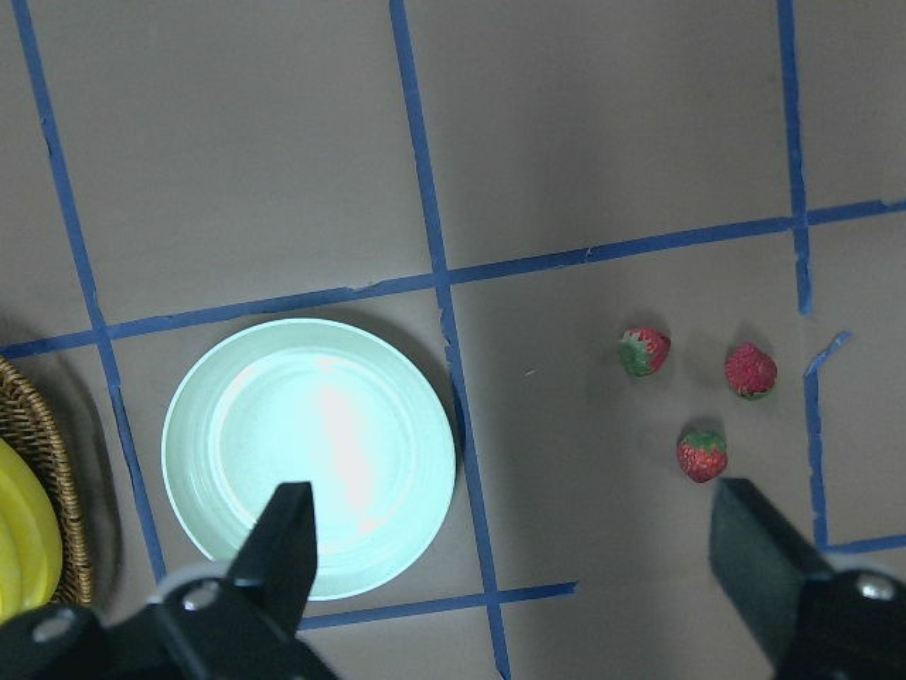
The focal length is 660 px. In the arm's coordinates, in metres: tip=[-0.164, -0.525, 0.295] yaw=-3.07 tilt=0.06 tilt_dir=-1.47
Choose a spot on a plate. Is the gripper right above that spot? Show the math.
Plate: pixel (297, 400)
Going straight down, the gripper lands at: (492, 332)
Offset right in the picture ~ -0.134 m
Offset up in the picture ~ -0.045 m
Picture right, in the arm's axes = (cos(yaw), sin(yaw)) = (cos(-3.07), sin(-3.07)) = (-0.997, -0.072)
Picture up, in the arm's axes = (-sin(yaw), cos(yaw)) = (0.072, -0.997)
Move = offset right * picture right + offset up * picture up = -0.134 * (-0.997, -0.072) + (-0.045) * (0.072, -0.997) = (0.130, 0.055) m
Target = tip + move = (-0.164, -0.525) + (0.130, 0.055) = (-0.034, -0.470) m
Distance to move = sqrt(0.130**2 + 0.055**2) = 0.141 m
Lined up (within 0.02 m)? 0.141 >= 0.02, so no
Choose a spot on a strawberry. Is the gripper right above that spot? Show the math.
Strawberry: pixel (700, 449)
Going straight down, the gripper lands at: (492, 332)
Offset right in the picture ~ 0.136 m
Offset up in the picture ~ -0.077 m
Picture right, in the arm's axes = (cos(yaw), sin(yaw)) = (cos(-3.07), sin(-3.07)) = (-0.997, -0.072)
Picture up, in the arm's axes = (-sin(yaw), cos(yaw)) = (0.072, -0.997)
Move = offset right * picture right + offset up * picture up = 0.136 * (-0.997, -0.072) + (-0.077) * (0.072, -0.997) = (-0.141, 0.067) m
Target = tip + move = (-0.164, -0.525) + (-0.141, 0.067) = (-0.305, -0.458) m
Distance to move = sqrt((-0.141)**2 + 0.067**2) = 0.156 m
Lined up (within 0.02 m)? 0.156 >= 0.02, so no
